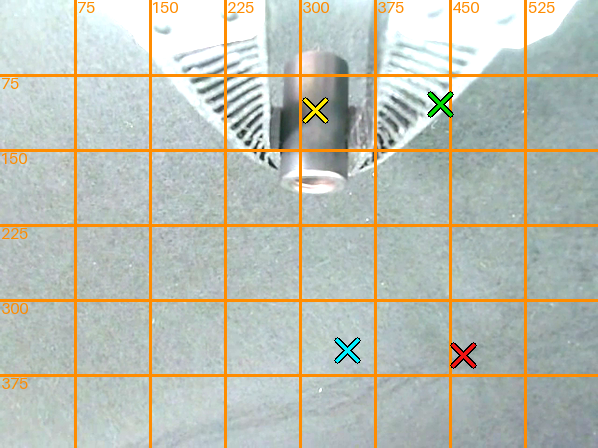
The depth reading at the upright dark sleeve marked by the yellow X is 0.12 m.
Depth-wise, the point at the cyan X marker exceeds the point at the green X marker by 0.12 m.
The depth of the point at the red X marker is 0.20 m.
